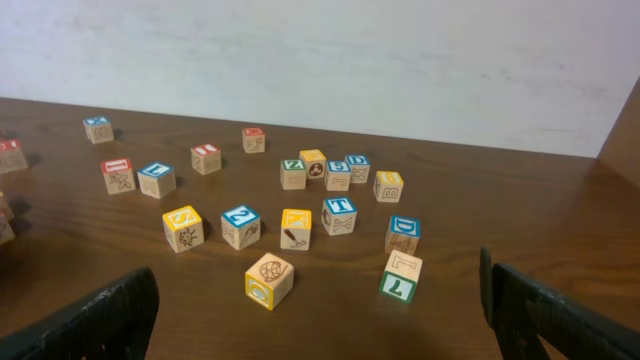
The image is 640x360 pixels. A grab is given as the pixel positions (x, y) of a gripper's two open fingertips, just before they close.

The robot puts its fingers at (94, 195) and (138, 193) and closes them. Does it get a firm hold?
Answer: No

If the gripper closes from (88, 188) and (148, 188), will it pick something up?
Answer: No

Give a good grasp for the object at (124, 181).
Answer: [[101, 181], [142, 179]]

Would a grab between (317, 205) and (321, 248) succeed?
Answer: No

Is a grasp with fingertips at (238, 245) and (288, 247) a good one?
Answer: No

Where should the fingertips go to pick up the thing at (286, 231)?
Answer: [[271, 234], [318, 237]]

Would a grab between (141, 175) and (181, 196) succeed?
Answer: Yes

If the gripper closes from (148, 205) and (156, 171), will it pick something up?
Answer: Yes

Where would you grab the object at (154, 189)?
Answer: [[139, 197], [183, 184]]

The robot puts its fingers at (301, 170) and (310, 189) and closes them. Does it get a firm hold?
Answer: No

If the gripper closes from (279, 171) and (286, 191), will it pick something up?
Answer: Yes

